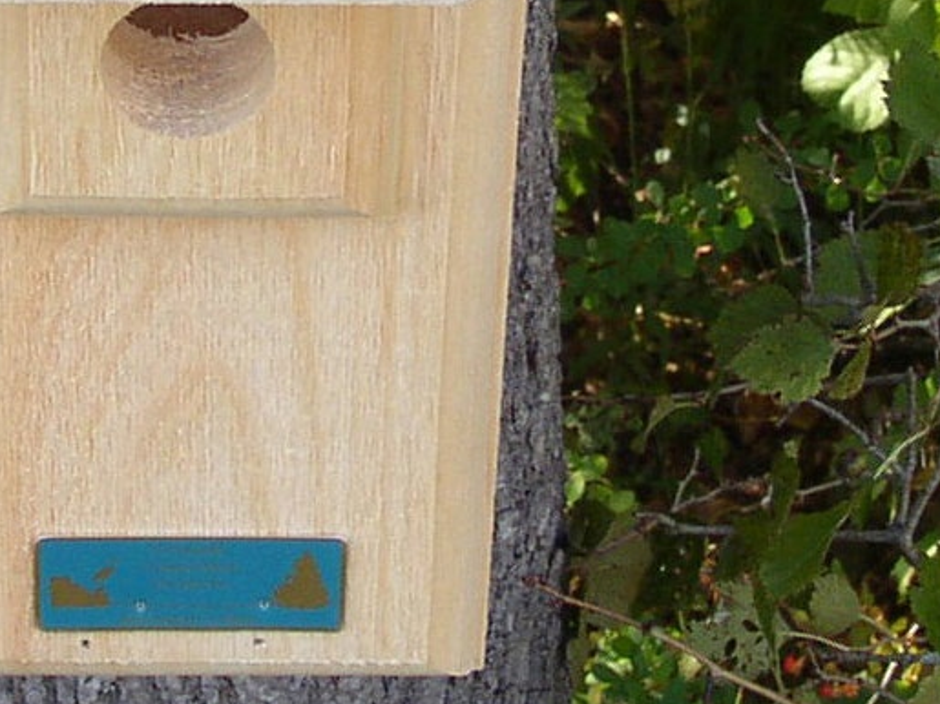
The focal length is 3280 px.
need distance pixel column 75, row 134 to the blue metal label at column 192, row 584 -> Approximately 5.9 in.
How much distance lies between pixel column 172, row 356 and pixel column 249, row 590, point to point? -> Approximately 2.9 in.
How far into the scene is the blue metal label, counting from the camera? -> Approximately 34.8 in.
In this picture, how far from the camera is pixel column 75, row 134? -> Approximately 31.7 in.
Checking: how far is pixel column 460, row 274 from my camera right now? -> Approximately 33.4 in.
